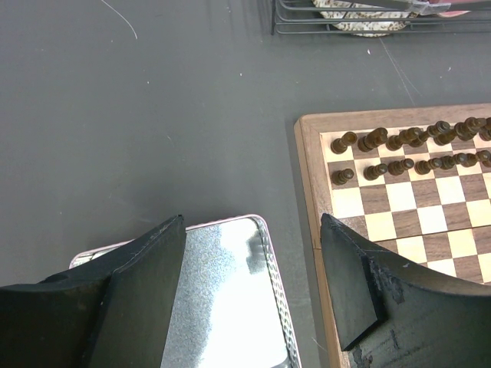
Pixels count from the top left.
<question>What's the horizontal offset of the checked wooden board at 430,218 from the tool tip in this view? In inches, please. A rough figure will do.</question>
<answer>8 in to the right</answer>
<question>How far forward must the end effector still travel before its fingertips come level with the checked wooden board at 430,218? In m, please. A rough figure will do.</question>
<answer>0.10 m</answer>
